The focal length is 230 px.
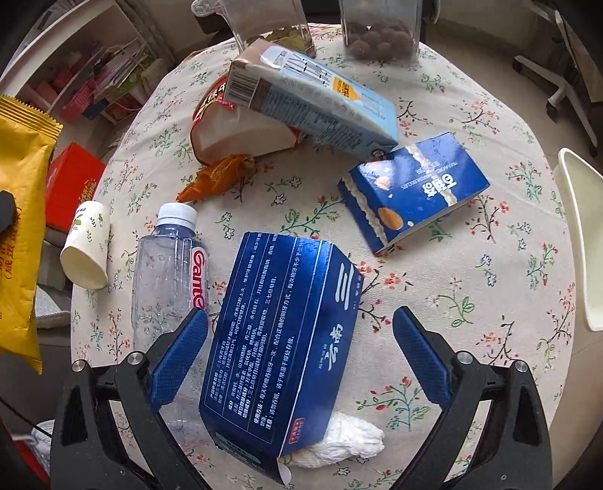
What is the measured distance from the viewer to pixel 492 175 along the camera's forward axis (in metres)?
0.141

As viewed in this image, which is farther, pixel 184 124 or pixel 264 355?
pixel 184 124

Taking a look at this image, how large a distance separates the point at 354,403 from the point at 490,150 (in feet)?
0.772

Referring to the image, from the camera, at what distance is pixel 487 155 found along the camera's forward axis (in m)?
0.146

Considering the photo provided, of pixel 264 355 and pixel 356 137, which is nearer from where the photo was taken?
pixel 264 355

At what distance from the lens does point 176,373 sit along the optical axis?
0.074m

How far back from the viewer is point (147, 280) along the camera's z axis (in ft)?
0.424

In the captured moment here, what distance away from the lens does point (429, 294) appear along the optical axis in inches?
5.20

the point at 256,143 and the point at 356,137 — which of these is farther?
the point at 256,143

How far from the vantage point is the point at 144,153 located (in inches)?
9.52

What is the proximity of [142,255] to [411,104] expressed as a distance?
0.261 metres

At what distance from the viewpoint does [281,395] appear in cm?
8.3

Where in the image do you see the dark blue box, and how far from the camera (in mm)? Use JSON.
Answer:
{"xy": [281, 336], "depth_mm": 96}

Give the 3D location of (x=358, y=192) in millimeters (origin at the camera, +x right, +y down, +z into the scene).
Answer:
(38, -36, 148)

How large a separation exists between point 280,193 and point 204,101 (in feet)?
0.396

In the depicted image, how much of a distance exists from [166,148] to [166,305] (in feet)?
0.657

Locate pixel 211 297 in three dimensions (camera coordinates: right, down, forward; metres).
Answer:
(-0.067, 0.038, 0.163)

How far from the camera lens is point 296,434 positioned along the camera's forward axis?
0.079m
